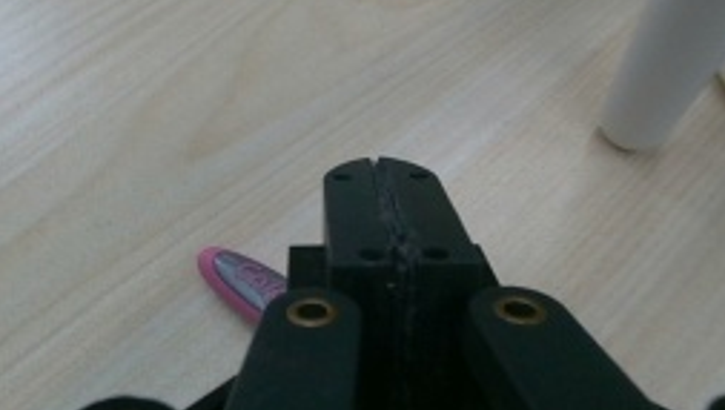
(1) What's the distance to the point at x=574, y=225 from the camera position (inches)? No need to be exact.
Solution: Its depth is about 6 inches.
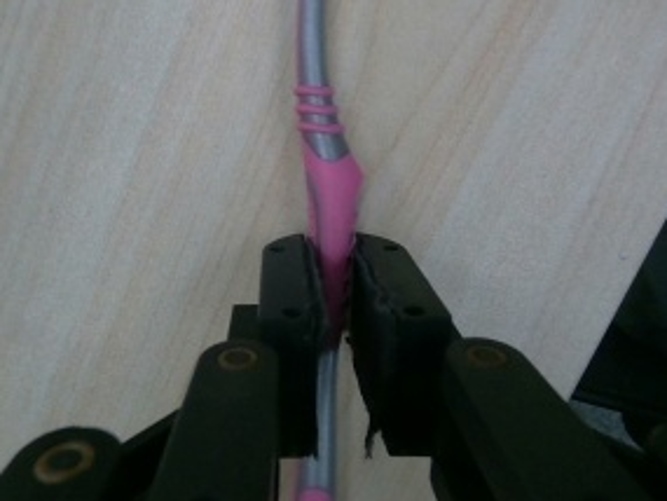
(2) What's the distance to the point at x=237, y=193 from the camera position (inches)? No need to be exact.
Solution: Its depth is about 4 inches.
